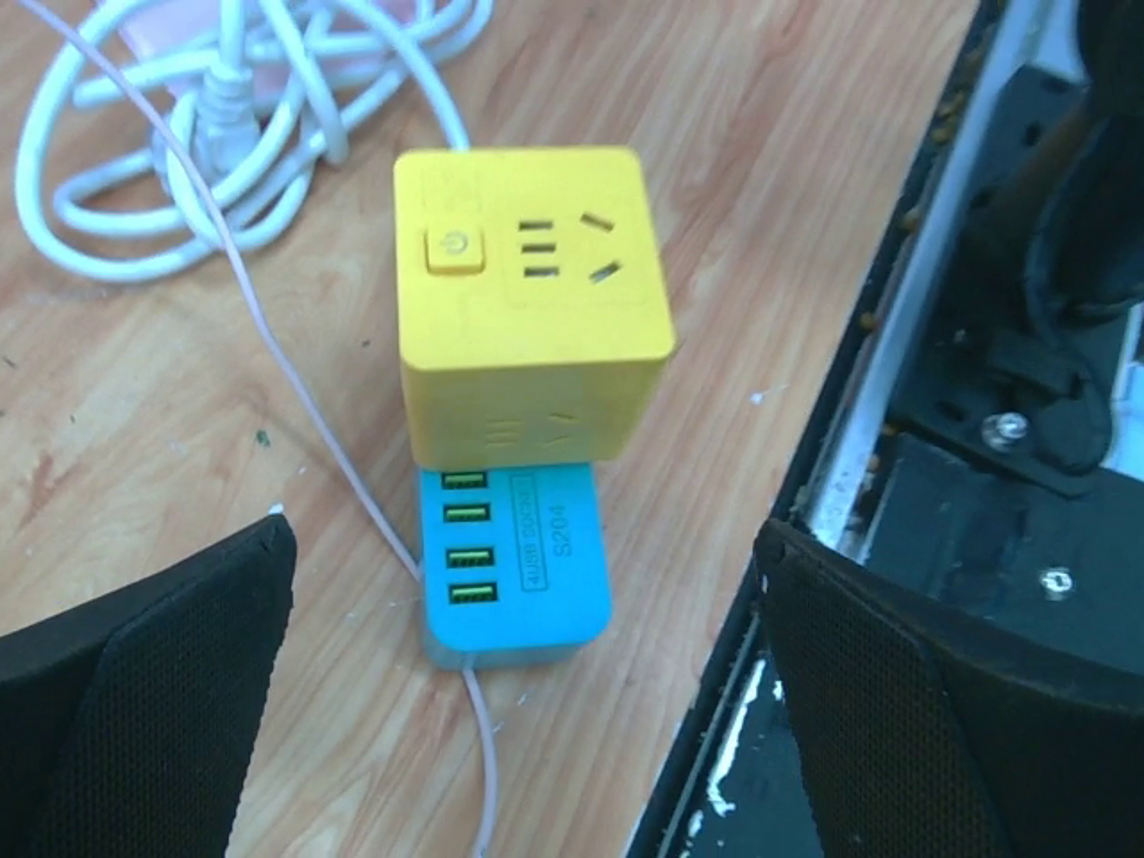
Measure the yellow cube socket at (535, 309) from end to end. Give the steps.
Physical span ≈ 7.9 cm
Endpoints: (530, 148), (541, 463)
Span in pixels = √((541 - 530)² + (463 - 148)²) = 315 px
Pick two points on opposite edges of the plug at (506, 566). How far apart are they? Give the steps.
Physical span ≈ 4.8 cm
Endpoints: (424, 570), (604, 562)
Span in pixels = √((604 - 424)² + (570 - 562)²) = 180 px
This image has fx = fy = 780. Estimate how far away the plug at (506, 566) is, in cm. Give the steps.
Depth = focal length × physical span / span in pixels = 780 × 4.8 / 180 = 20.8 cm
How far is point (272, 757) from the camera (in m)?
0.21
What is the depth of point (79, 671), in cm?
7.9
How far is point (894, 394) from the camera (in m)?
0.27
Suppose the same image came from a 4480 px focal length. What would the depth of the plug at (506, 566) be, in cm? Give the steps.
Depth = focal length × physical span / span in pixels = 4480 × 4.8 / 180 = 119.5 cm
